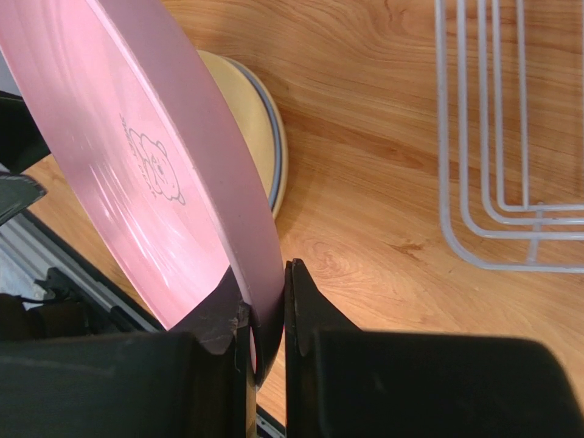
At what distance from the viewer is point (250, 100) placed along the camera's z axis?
32.4 centimetres

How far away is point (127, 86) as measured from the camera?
14.9 centimetres

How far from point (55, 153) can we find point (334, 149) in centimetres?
20.0

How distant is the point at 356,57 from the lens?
12.06 inches

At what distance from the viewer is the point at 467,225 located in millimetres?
273

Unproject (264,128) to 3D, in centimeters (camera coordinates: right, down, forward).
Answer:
(-2.2, -7.4, 31.9)

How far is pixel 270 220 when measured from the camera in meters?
0.103

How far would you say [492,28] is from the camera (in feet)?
0.846

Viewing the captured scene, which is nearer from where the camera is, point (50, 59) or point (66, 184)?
point (50, 59)

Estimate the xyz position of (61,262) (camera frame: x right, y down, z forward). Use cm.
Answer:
(-33.8, 6.4, 55.6)

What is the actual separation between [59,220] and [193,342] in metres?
0.621

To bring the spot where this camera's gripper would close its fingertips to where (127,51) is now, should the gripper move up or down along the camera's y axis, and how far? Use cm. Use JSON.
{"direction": "up", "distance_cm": 4.9}

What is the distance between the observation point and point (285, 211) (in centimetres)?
34.9

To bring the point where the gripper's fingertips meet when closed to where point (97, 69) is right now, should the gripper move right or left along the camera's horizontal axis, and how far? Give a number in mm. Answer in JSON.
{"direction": "left", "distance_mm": 74}

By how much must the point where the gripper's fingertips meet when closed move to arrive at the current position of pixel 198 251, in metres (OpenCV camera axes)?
(-0.035, -0.002, 0.029)

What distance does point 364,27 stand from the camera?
0.991 ft

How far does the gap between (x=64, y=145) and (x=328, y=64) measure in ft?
0.679

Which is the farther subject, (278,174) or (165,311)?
(278,174)

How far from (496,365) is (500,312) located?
267mm

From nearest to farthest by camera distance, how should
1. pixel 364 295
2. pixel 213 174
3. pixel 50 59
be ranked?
1. pixel 213 174
2. pixel 50 59
3. pixel 364 295

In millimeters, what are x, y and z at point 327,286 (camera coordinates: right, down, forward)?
(29, 56, 332)

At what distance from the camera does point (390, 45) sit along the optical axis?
292mm

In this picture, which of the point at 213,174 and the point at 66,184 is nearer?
the point at 213,174

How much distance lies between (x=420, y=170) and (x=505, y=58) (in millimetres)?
86

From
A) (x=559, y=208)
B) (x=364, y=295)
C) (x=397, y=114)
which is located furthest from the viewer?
(x=364, y=295)

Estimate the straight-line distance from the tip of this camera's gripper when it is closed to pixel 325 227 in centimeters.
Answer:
18.4

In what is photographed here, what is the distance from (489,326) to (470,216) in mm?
76
